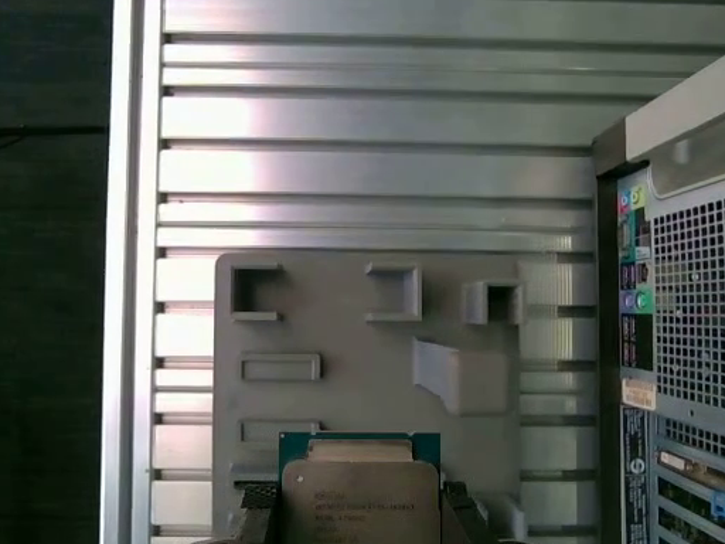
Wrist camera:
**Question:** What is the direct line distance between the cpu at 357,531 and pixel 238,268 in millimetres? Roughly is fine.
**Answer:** around 241 mm

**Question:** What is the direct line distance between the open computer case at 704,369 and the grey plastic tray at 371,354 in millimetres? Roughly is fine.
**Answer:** around 199 mm

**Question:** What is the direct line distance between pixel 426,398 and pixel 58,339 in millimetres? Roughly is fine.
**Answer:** around 1049 mm

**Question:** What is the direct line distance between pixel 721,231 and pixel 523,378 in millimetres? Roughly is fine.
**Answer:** around 161 mm

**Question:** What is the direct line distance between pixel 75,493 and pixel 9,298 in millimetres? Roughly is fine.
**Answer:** around 449 mm

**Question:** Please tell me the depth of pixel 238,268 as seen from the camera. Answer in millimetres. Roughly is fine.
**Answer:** around 364 mm

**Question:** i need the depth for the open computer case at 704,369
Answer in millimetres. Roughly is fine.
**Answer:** around 319 mm

